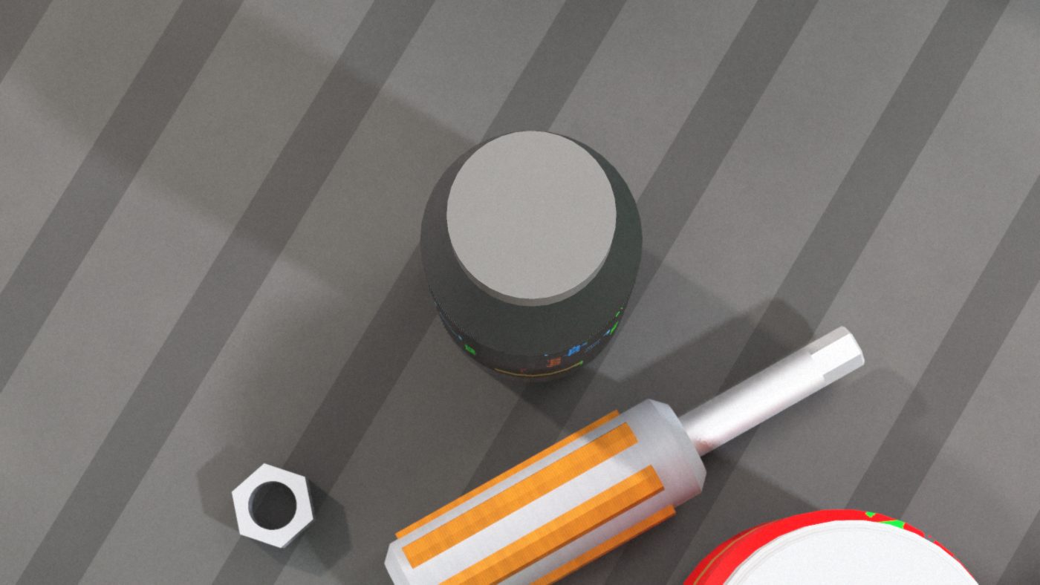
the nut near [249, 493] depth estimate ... 22.7 in
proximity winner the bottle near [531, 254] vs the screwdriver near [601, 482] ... The bottle
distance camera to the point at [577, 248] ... 18.5 in
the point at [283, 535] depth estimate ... 22.6 in
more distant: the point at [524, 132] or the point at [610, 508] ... The point at [610, 508]
